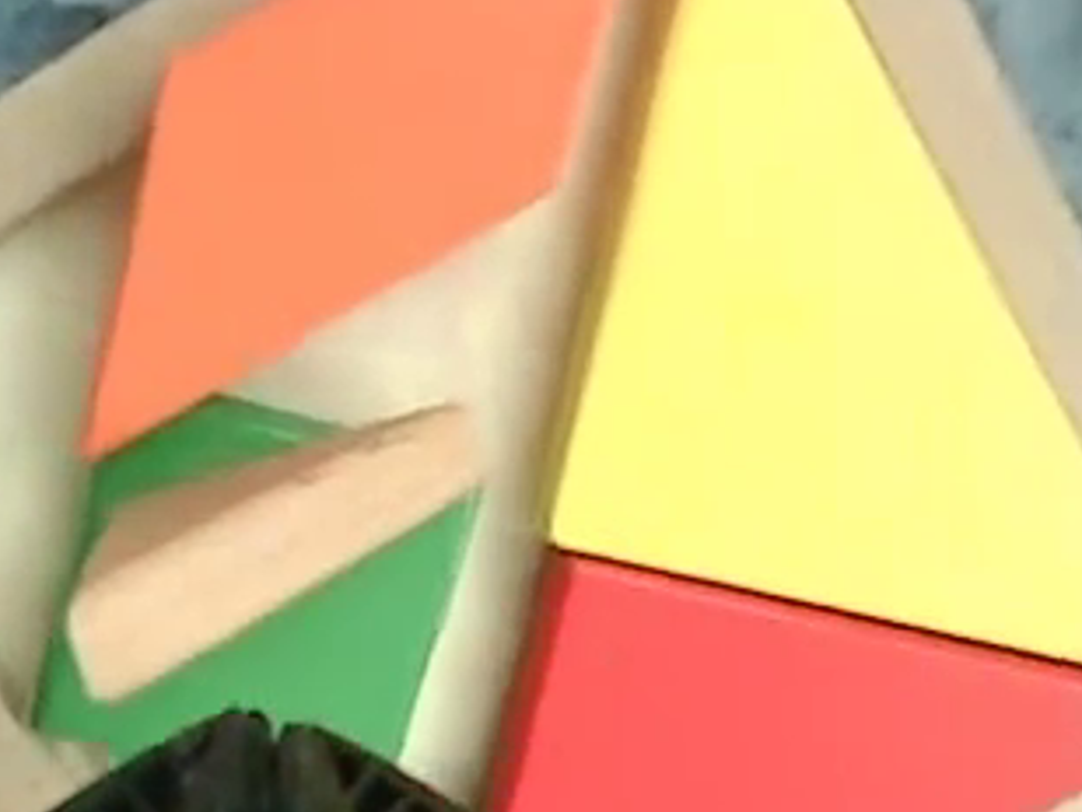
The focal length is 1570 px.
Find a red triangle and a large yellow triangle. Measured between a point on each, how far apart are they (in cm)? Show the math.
Red triangle: at (740, 768), depth ~ 15.5 cm
Large yellow triangle: at (817, 418), depth ~ 14.9 cm
Offset in the image plane ~ 3.5 cm
Depth offset = 15.5 - 14.9 = 0.6 cm
Total distance = sqrt(offset in the image plane**2 + depth offset**2) = sqrt(3.5**2 + 0.6**2) = 3.6 cm
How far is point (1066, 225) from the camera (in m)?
0.15
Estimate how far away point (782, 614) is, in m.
0.15
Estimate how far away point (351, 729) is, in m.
0.15
